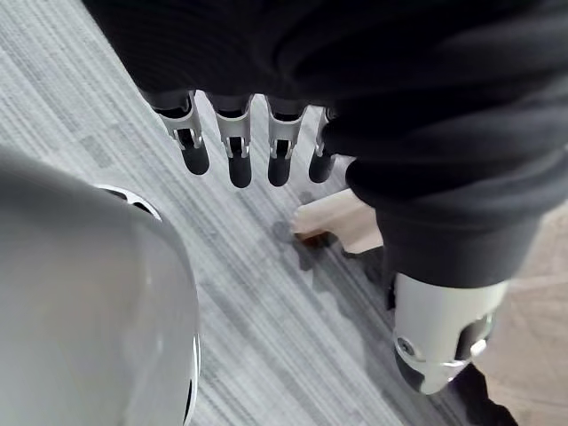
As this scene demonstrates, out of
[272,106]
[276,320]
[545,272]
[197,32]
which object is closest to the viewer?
[197,32]

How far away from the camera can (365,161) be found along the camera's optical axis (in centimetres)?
6.8

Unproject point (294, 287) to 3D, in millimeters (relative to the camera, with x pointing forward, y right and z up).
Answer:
(672, 8, -165)

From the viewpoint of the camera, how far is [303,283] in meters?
0.687

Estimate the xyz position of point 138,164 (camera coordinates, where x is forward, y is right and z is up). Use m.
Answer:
(0.564, -0.319, 0.120)

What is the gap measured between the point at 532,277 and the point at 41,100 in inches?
37.74

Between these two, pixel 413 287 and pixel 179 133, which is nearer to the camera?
pixel 413 287

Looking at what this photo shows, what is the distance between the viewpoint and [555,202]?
0.051 metres

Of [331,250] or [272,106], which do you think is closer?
[272,106]

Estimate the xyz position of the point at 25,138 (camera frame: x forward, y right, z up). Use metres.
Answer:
(0.482, -0.481, 0.152)

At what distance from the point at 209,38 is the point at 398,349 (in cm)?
10.8

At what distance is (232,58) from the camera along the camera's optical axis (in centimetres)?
7.2

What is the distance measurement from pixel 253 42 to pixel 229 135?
10.0 cm

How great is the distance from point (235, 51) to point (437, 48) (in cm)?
4.8

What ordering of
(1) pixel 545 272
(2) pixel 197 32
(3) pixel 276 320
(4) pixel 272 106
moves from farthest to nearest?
(3) pixel 276 320 → (1) pixel 545 272 → (4) pixel 272 106 → (2) pixel 197 32

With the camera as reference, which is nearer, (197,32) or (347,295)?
(197,32)

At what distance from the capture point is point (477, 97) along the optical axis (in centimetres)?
4.5

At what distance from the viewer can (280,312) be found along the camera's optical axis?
64.2cm

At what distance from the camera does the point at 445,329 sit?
76 mm

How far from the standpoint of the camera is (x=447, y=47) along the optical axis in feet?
0.136

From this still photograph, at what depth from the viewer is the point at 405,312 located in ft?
0.270

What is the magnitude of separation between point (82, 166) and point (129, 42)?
0.569 m

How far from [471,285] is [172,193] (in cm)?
60.4
